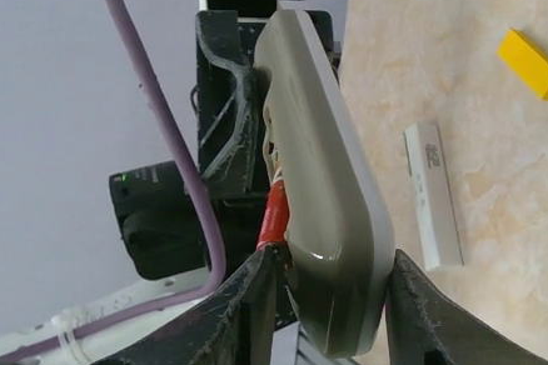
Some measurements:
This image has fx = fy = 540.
Gripper yanks the white bar sideways, camera view: which way does it go, right or left?
Options: right | left
Answer: left
If the image were flipped top to bottom before planning, on which side, right or left, would the yellow block at (532, 63) appear?
Options: left | right
Answer: right
Does moving the yellow block at (532, 63) a short way to the left in the image take it farther from the white bar?
Options: yes | no
Answer: no
Would `dist(the yellow block at (532, 63)) > dist(the remote)` evaluate to true, with dist measured from the camera?
Options: yes | no
Answer: yes
Measuring distance in pixels from the image's bottom edge, which of the white bar or the yellow block at (532, 63) is closer?
Options: the white bar | the yellow block
Answer: the white bar
